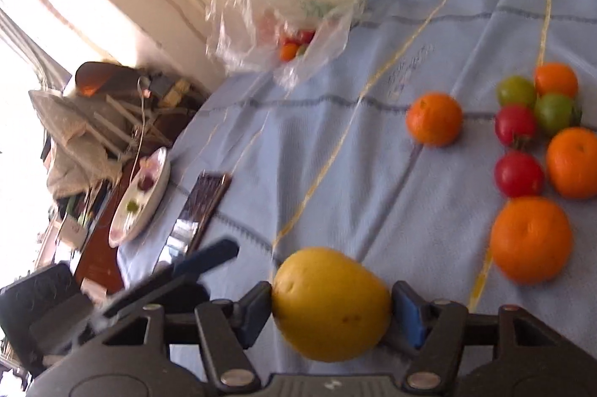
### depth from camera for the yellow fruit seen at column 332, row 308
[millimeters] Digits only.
116

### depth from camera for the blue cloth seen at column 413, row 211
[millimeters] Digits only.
193

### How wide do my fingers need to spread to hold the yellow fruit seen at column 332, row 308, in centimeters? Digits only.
5.2

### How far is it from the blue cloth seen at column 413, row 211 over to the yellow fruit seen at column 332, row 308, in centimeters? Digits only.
10.0

